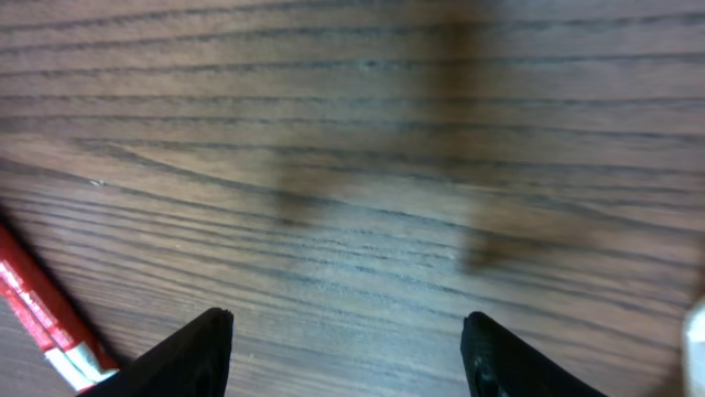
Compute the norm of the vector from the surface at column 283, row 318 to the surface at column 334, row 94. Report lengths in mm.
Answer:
83 mm
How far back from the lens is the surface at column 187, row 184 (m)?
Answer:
0.116 m
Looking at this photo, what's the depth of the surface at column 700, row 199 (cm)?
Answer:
8.6 cm
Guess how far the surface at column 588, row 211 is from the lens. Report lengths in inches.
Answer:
3.7 in
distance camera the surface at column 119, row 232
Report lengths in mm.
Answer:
131 mm
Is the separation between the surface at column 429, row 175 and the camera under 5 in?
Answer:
yes
